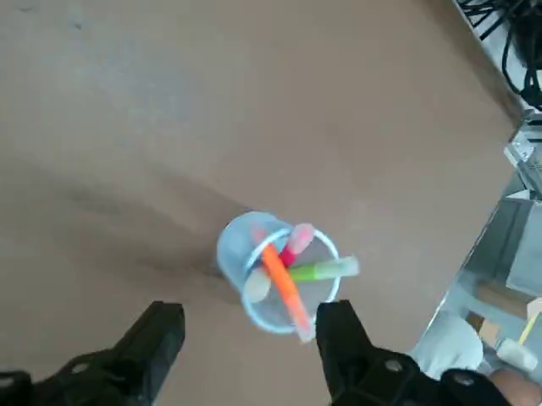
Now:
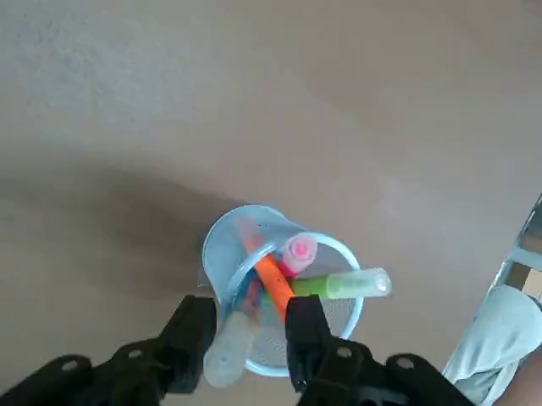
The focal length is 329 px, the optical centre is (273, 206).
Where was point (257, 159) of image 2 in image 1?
[266, 178]
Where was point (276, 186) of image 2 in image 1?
[278, 201]
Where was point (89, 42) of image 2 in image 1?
[161, 80]
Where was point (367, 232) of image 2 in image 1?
[342, 247]
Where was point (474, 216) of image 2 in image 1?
[427, 246]
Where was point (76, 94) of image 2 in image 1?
[145, 114]
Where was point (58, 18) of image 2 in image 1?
[144, 62]
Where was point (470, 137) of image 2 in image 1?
[426, 183]
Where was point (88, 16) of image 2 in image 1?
[164, 63]
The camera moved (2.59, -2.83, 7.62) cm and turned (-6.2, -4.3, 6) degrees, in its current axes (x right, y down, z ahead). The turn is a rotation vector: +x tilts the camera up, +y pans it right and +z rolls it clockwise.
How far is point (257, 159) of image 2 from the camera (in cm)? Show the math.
Same point in image 1: (266, 178)
Lens distortion: small
Corrected for the turn = (266, 178) rotated by (6.2, 4.3, -6) degrees = (286, 141)
Shift in x = 286 - 257 = 29 px
Pixels from centre = 286 - 273 = 13 px
Depth = (focal length × move right - pixels from centre × move ahead) / shift = (329 × 2.59 - 13 × 7.62) / 29 = (852.11 - 99.06) / 29 = 753.05 / 29 = 26.0 cm
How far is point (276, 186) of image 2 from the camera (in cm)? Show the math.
Same point in image 1: (278, 201)
Lens distortion: small
Corrected for the turn = (278, 201) rotated by (6.2, 4.3, -6) degrees = (300, 163)
Shift in x = 300 - 276 = 24 px
Pixels from centre = 300 - 273 = 27 px
Depth = (focal length × move right - pixels from centre × move ahead) / shift = (329 × 2.59 - 27 × 7.62) / 24 = (852.11 - 205.74) / 24 = 646.37 / 24 = 26.9 cm
